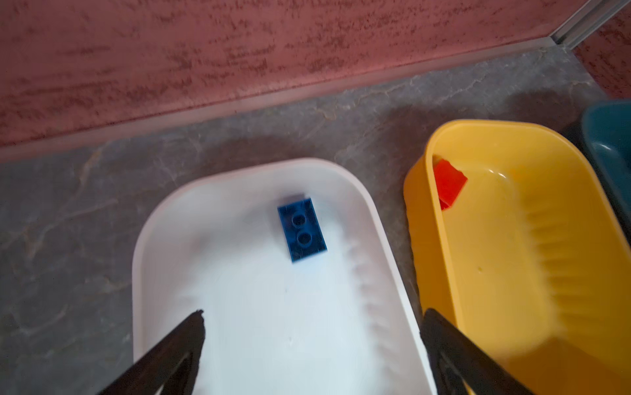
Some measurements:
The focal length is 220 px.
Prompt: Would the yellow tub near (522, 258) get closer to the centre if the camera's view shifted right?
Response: yes

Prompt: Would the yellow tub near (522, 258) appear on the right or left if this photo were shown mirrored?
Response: left

